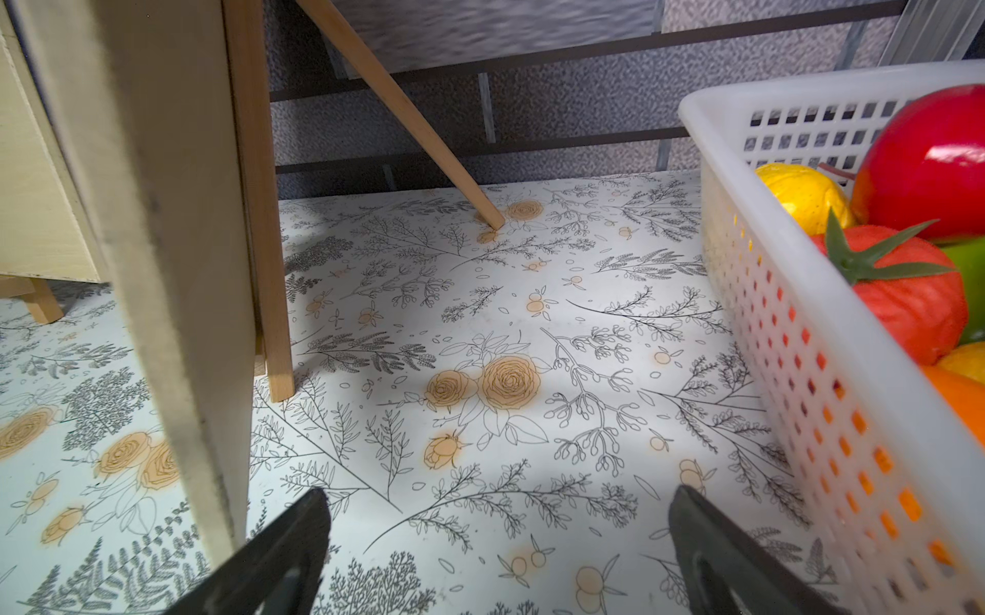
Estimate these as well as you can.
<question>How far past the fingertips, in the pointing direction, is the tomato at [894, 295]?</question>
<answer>about 6.5 cm</answer>
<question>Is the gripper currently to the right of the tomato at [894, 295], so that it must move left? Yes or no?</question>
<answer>no</answer>
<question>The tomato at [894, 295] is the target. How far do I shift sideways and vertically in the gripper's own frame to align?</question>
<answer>right 15.8 cm, then up 3.1 cm</answer>
